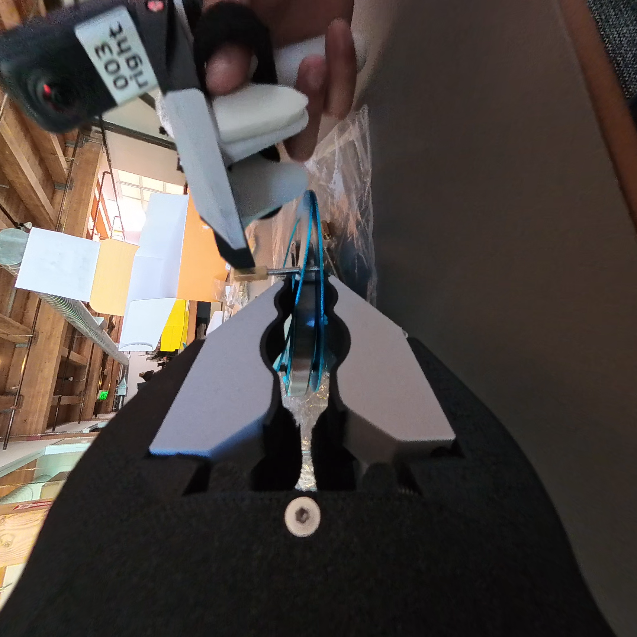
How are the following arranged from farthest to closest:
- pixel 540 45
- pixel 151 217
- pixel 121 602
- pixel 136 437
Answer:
pixel 151 217, pixel 540 45, pixel 136 437, pixel 121 602

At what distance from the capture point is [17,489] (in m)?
4.08

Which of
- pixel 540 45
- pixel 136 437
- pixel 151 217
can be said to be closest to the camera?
pixel 136 437

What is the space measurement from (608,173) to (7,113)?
22.622ft

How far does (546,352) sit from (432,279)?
2.05 inches

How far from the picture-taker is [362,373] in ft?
0.28

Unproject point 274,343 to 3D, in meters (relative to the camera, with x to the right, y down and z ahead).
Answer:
(-0.015, 0.008, 0.101)

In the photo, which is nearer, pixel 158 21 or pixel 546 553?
pixel 546 553

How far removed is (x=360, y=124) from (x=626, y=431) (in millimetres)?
203

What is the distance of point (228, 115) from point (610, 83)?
12.9 centimetres

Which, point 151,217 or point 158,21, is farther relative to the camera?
point 151,217

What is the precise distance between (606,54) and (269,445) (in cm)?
14.7

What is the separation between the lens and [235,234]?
0.386 ft

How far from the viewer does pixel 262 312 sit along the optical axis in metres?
0.10

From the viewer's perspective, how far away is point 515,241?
4.07 inches

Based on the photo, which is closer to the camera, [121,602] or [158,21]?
[121,602]

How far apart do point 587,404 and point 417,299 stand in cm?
7.0

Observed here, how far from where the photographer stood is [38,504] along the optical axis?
2.04m

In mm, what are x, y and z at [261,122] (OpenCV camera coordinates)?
(-24, -84, 124)

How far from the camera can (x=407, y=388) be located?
8.0 centimetres

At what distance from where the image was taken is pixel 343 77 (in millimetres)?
167

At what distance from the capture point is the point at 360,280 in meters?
0.18

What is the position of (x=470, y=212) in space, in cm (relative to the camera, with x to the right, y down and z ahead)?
(6.0, -4.2, 11.9)
